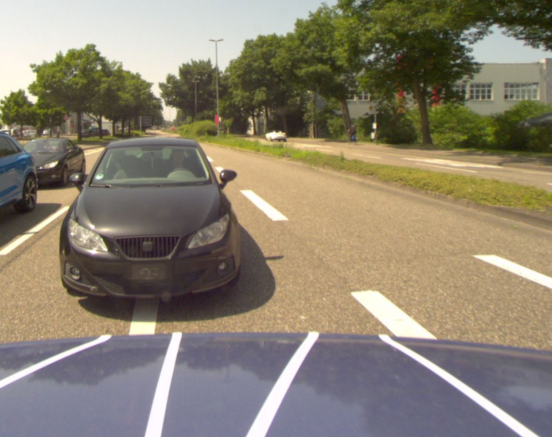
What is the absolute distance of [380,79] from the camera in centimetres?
3236

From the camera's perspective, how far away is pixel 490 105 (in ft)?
258

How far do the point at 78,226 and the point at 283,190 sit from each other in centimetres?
761

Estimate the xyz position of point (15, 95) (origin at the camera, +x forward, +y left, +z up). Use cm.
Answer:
(4706, 3565, 1609)

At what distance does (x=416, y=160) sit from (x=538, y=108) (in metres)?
43.7

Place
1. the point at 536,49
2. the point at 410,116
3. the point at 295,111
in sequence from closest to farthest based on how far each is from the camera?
the point at 536,49 → the point at 410,116 → the point at 295,111

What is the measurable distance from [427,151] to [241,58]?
41906 mm

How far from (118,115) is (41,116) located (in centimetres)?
1293

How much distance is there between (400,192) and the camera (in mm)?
10038

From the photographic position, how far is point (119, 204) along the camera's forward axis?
386 centimetres

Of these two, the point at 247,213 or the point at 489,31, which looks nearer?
the point at 247,213

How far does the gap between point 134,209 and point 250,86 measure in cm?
5965

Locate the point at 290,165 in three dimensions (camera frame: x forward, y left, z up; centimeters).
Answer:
(1684, -46, 216)

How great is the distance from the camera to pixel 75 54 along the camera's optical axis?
119 feet

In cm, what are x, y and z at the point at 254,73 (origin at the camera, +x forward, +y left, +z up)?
(5797, 318, 2108)

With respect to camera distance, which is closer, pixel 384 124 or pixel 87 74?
pixel 87 74

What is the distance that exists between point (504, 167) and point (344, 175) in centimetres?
1000

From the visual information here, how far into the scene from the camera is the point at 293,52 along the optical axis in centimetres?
3832

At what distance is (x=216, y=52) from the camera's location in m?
37.7

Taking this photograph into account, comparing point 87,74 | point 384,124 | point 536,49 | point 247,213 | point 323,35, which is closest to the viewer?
point 247,213

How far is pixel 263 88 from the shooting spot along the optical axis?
58.1 meters

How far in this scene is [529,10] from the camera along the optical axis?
60.0ft

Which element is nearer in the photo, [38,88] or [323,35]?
[38,88]
